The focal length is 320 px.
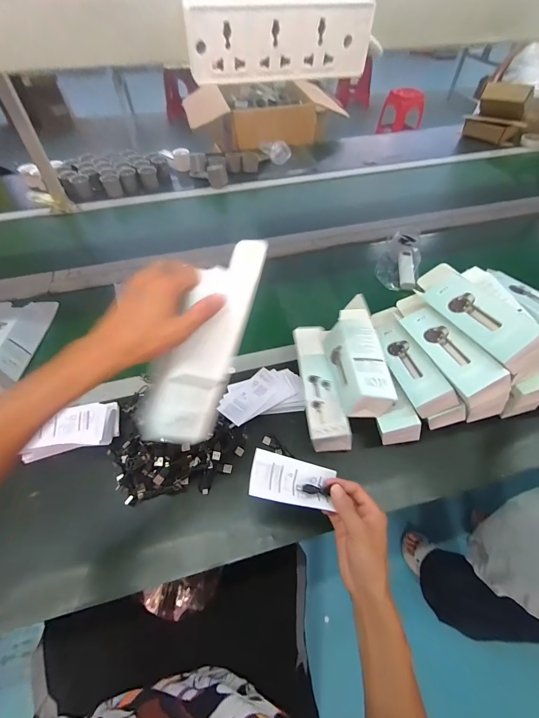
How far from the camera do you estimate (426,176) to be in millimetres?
1239

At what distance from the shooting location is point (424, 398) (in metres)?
0.47

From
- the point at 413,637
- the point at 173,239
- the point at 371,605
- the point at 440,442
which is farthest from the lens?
the point at 173,239

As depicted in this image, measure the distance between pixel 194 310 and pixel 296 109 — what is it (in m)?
1.48

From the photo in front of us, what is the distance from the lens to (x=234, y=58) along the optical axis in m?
0.27

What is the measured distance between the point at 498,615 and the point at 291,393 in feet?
2.60

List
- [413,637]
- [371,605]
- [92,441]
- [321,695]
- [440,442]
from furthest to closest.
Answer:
[413,637] → [321,695] → [440,442] → [92,441] → [371,605]

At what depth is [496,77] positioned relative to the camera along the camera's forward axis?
1.61 metres

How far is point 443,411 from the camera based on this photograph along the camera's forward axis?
509mm

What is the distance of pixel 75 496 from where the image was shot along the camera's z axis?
1.843 ft

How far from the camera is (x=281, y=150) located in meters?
1.25

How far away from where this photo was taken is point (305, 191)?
119.5 centimetres

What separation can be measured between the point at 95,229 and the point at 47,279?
454 mm

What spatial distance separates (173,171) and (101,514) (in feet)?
4.09

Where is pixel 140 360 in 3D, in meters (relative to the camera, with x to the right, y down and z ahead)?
(-0.118, 0.002, 0.290)

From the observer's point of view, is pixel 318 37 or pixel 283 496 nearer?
pixel 318 37

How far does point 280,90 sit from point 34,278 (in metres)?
1.46

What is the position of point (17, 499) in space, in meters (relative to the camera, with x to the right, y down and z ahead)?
(-0.405, 0.225, 0.509)

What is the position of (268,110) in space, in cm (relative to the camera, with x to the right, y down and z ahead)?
(-0.6, -106.1, 135.5)

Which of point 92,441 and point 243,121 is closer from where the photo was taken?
point 92,441

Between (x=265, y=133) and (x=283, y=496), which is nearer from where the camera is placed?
(x=283, y=496)

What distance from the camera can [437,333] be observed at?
0.48 m

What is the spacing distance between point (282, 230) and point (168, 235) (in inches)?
18.09
